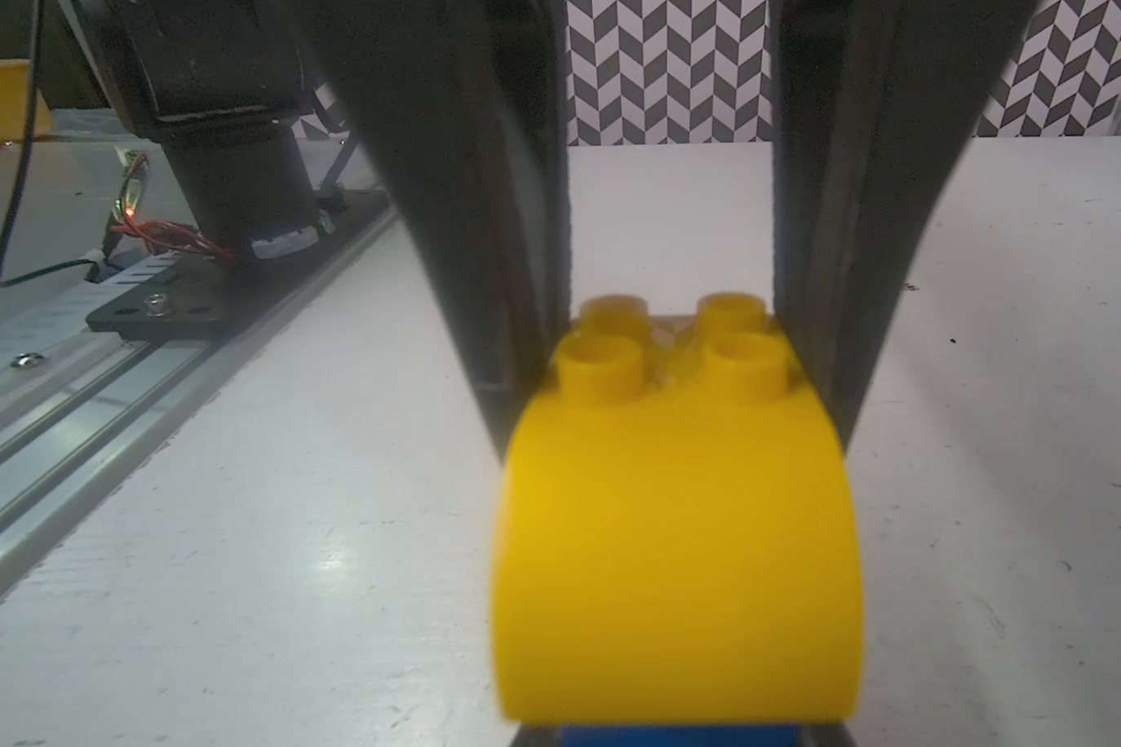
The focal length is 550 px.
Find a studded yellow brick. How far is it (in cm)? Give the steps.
Location: (675, 554)
Endpoints: (499, 511), (850, 507)
Span in pixels = √((850 − 499)² + (511 − 507)²) = 351 px
Physical span ≈ 3.6 cm
Distance from the camera = focal length × physical span / span in pixels = 550 × 3.6 / 351 = 5.6 cm
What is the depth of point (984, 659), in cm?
12.7
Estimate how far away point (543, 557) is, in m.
0.054
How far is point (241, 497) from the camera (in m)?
0.170
